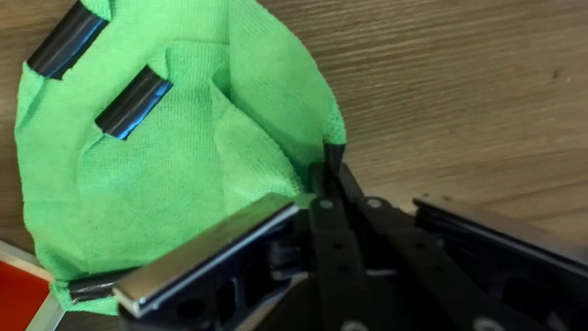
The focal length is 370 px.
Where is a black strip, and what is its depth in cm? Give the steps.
Location: (75, 32)
Edges: (40, 74), (92, 12)
Apparent span = √((92 - 40)² + (74 - 12)²) = 81 px
Physical span ≈ 4.5 cm
Distance = focal length · physical span / apparent span = 370 · 4.5 / 81 = 20.6 cm
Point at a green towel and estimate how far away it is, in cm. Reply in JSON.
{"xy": [122, 197], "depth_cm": 23.1}
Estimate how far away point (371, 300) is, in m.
0.075
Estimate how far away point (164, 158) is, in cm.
22.4
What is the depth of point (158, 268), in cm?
9.5
